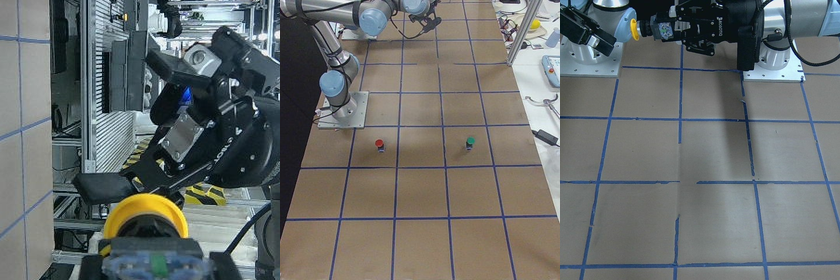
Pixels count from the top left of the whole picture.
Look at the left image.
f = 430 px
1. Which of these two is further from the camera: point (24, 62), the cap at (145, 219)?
point (24, 62)
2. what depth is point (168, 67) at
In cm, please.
about 22.2 centimeters
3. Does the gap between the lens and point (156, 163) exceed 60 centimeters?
no
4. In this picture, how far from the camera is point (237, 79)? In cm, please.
about 28.1 centimeters
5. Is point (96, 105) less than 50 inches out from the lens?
no
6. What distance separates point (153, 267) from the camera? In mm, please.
about 142 millimeters
